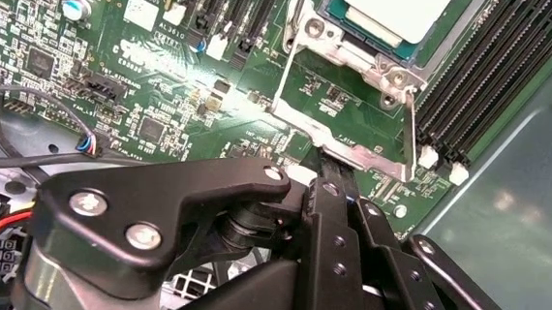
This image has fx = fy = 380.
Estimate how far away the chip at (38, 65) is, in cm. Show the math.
Actual span ≈ 1.1 cm
Opposite edges: (36, 75), (43, 53)
Span in pixels = √((43 − 36)² + (75 − 53)²) = 23 px
Depth = focal length × actual span ÷ span in pixels = 380 × 1.1 ÷ 23 = 18.2 cm
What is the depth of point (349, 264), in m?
0.087
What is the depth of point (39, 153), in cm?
22.2
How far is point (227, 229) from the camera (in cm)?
10.7
